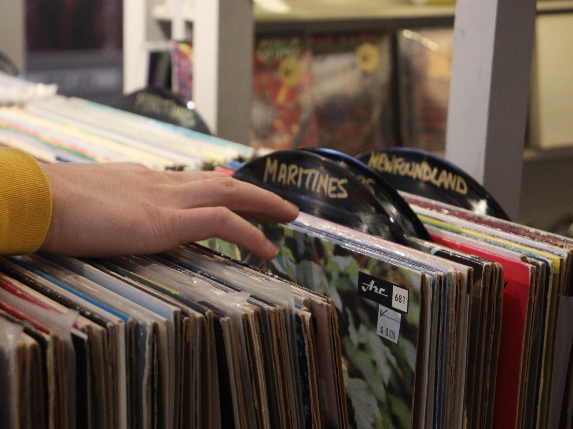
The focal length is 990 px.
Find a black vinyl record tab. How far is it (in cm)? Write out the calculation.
Pixel: (321, 191)
Edges: (252, 160), (402, 230)
Span in pixels = √((402 − 252)² + (230 − 160)²) = 166 px
Physical span ≈ 18.5 cm
Distance = focal length × physical span / span in pixels = 990 × 18.5 / 166 = 110.3 cm
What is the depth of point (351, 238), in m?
1.020
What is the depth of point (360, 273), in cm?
98.4
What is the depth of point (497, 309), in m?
0.988
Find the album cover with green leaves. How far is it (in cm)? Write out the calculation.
Pixel: (360, 317)
Edges: (282, 224), (410, 425)
Span in pixels = √((410 − 282)² + (425 − 224)²) = 238 px
Physical span ≈ 23.9 cm
Distance = focal length × physical span / span in pixels = 990 × 23.9 / 238 = 99.4 cm
